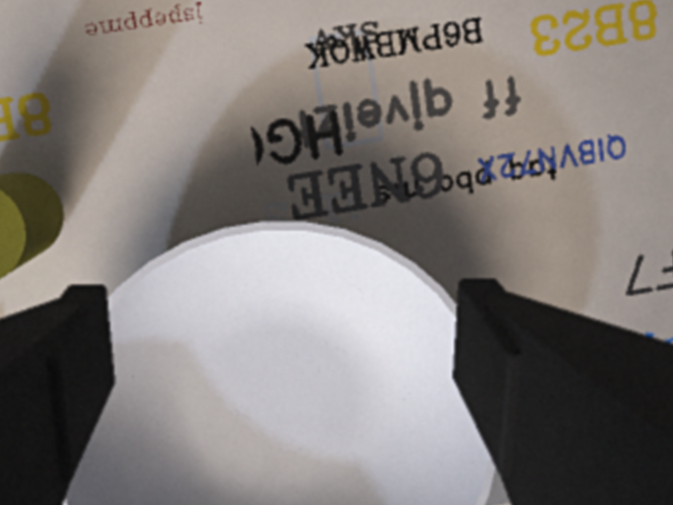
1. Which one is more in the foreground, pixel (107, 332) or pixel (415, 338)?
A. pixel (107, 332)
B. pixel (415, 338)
A. pixel (107, 332)
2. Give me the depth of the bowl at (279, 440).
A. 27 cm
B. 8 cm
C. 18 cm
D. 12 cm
A. 27 cm
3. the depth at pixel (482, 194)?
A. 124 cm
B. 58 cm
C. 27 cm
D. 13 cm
C. 27 cm
